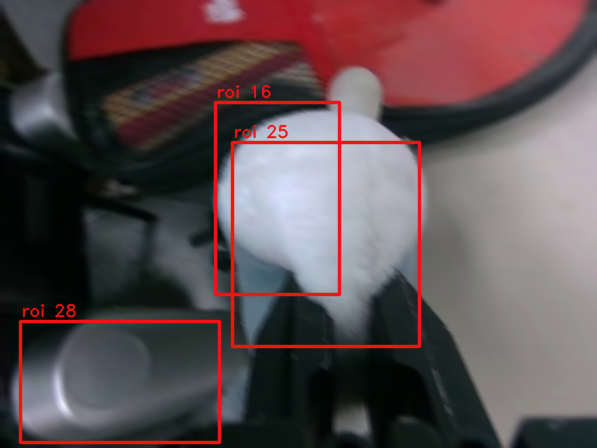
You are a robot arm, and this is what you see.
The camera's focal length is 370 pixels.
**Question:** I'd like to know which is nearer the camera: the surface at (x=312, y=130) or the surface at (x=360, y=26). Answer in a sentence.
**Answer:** The surface at (x=312, y=130) sits closer.

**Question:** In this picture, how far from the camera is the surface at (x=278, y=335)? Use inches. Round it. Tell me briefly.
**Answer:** Roughly 3 inches.

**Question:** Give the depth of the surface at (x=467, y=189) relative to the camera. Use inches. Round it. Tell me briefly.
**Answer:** Approximately 7 inches.

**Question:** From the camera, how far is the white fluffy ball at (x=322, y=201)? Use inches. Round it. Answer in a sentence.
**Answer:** The white fluffy ball at (x=322, y=201) sits about 3 inches away.

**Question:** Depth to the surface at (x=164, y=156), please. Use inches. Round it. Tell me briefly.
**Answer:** Depth: 8 inches.

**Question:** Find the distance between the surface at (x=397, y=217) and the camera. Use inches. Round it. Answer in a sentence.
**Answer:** It's about 3 inches away.

